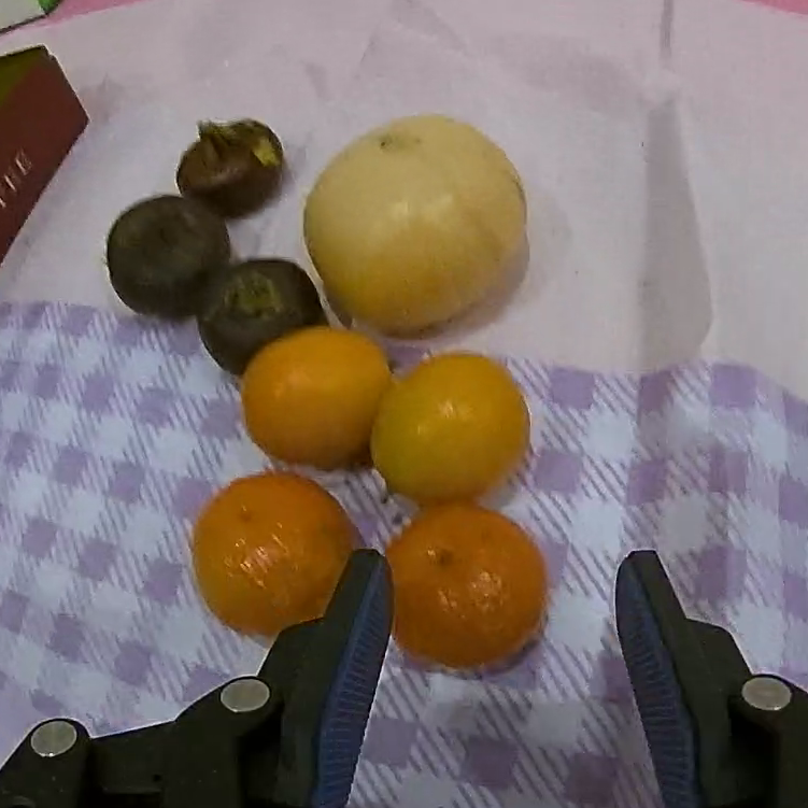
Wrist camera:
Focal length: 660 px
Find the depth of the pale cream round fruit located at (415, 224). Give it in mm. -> 163mm
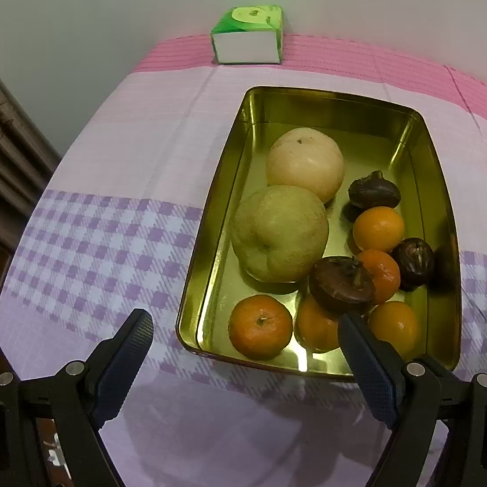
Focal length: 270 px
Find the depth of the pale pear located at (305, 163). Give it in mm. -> 183mm
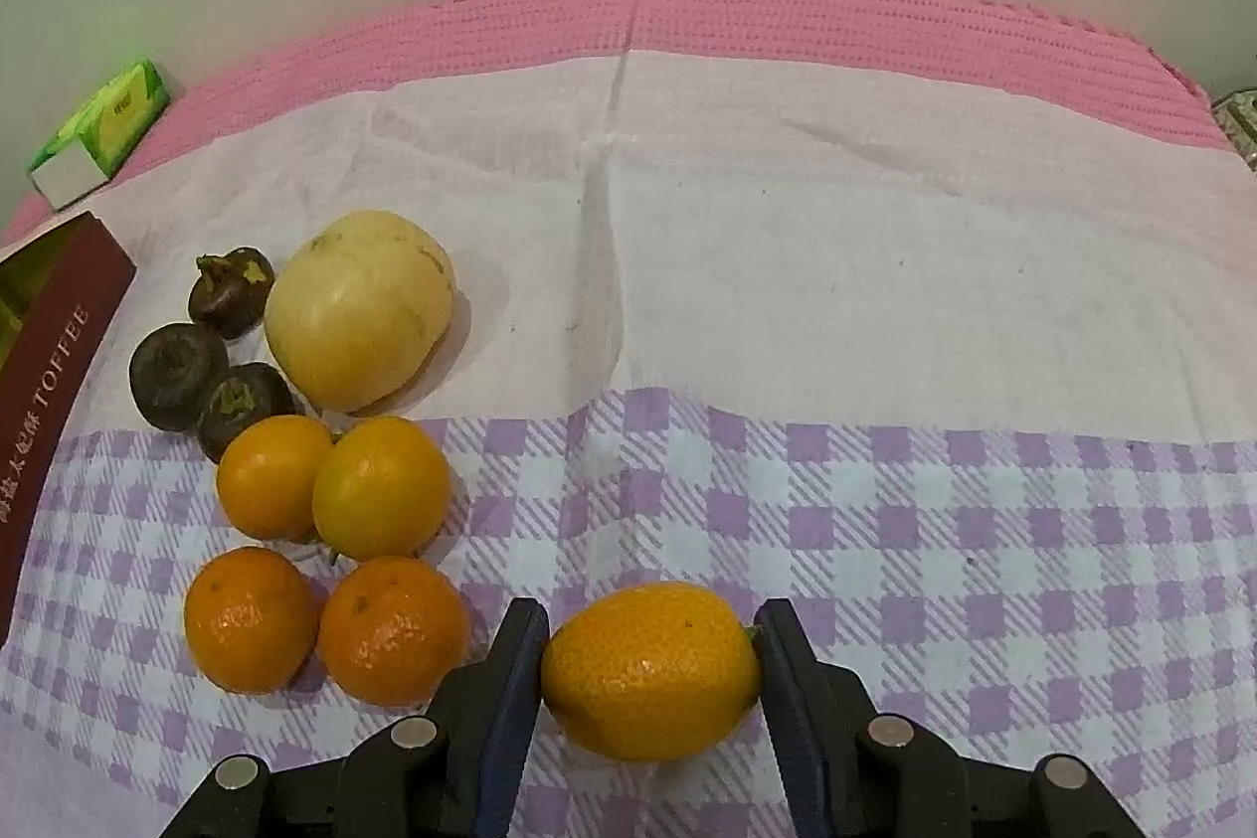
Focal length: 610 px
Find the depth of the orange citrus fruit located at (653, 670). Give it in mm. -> 95mm
